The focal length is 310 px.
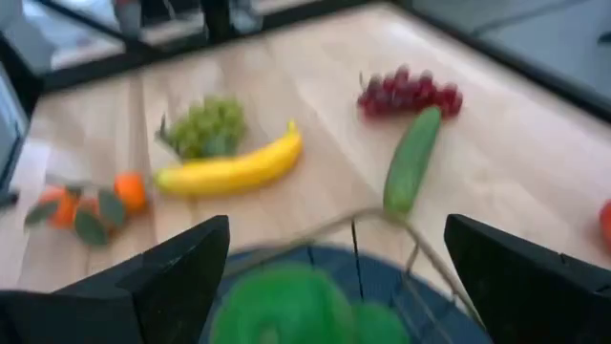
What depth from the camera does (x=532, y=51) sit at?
6.636 feet

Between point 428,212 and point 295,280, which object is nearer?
point 295,280

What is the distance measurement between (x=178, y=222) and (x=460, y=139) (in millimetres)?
349

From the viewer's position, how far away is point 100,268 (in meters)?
0.310

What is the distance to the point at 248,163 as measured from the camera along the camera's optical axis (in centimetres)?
34.6

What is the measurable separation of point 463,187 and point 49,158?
1.800 ft

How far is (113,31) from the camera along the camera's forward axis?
53.6 centimetres

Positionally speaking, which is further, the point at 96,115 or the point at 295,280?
the point at 96,115

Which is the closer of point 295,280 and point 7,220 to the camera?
point 295,280

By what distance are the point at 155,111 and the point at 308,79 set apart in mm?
251

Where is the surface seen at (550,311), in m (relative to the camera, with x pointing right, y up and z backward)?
(0.052, -0.030, -0.066)

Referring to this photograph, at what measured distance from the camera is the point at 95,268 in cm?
30.9

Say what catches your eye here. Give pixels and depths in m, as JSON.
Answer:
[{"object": "green fruit", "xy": [287, 306], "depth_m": 0.134}]

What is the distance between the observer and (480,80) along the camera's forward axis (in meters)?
0.456

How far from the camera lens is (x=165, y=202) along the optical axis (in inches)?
14.15

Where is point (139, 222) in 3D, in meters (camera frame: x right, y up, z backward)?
(-0.188, -0.055, -0.344)

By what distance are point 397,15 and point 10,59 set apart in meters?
0.699

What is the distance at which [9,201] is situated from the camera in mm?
378
